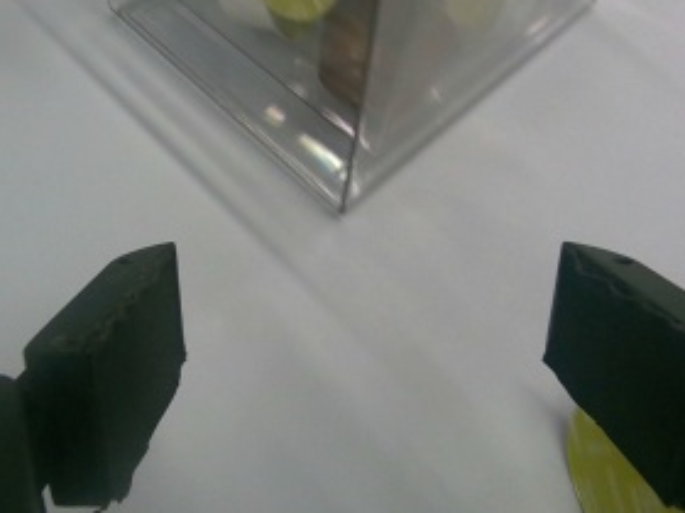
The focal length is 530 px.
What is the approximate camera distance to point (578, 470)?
0.170 meters

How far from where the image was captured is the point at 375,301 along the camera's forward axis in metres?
0.194

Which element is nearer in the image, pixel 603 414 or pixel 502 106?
pixel 603 414

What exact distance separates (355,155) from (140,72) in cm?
11.6

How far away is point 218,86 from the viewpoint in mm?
231

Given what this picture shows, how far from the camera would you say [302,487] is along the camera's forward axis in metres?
0.164

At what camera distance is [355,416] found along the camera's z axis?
0.175 meters

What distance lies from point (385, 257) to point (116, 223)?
10.3cm

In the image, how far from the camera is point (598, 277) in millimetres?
87

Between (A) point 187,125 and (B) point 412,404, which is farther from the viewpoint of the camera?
(A) point 187,125

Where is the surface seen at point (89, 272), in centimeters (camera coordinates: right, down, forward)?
(-9.2, 0.6, 18.8)

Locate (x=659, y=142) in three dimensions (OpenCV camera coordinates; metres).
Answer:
(0.140, -0.051, 0.240)

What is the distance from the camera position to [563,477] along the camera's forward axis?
173 mm

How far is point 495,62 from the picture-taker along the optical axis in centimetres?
23.5

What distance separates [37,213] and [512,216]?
0.185m

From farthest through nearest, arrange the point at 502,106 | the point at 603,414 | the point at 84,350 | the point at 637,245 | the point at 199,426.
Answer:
the point at 502,106 > the point at 637,245 > the point at 199,426 > the point at 603,414 > the point at 84,350

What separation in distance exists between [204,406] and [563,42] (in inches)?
9.33
